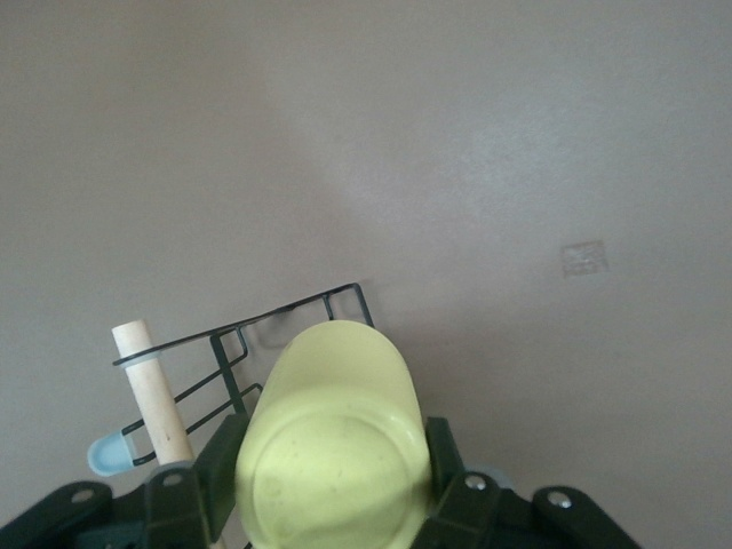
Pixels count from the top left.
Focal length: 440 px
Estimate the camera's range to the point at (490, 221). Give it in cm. Around 32.6 cm
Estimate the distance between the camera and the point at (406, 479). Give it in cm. Around 12.2 cm
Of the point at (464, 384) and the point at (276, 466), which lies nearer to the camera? The point at (276, 466)
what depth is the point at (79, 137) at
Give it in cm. Around 39.3 cm
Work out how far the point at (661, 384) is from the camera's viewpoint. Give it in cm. Around 30.6 cm
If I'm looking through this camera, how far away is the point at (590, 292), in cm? Around 31.4 cm
